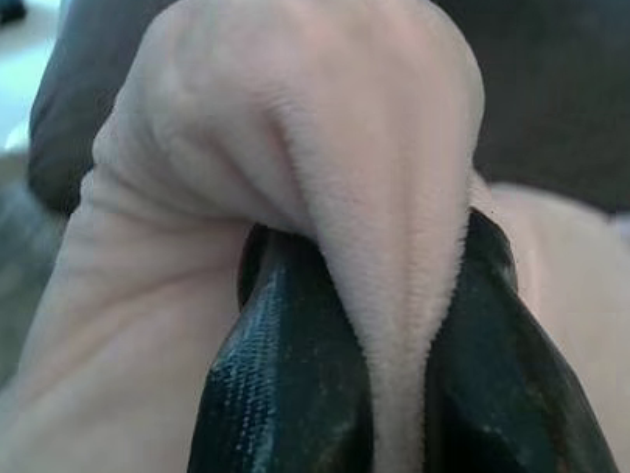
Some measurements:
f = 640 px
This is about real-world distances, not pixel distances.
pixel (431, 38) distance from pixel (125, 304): 0.079 m
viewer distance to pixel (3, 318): 0.957 m
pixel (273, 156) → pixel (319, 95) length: 0.009 m
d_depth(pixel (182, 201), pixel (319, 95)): 0.040 m
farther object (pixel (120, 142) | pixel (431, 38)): Pixel (120, 142)
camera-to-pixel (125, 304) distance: 0.123 m
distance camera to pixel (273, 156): 0.071 m
